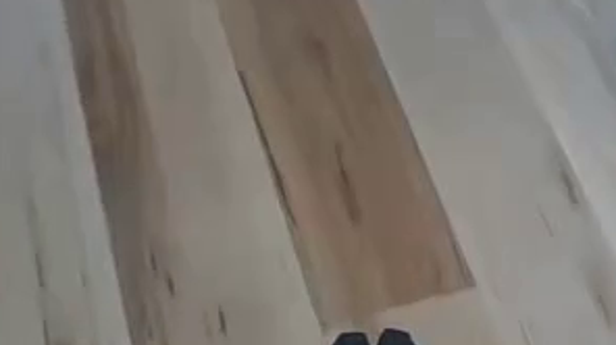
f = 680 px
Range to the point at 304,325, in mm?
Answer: It's about 162 mm away.
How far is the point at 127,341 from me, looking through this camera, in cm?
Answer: Roughly 15.4 cm.
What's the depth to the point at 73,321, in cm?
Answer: Approximately 15.4 cm.
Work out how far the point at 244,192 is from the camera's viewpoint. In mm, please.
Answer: I'd estimate 178 mm.
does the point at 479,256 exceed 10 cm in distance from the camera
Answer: yes
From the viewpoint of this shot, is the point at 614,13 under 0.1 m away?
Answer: no
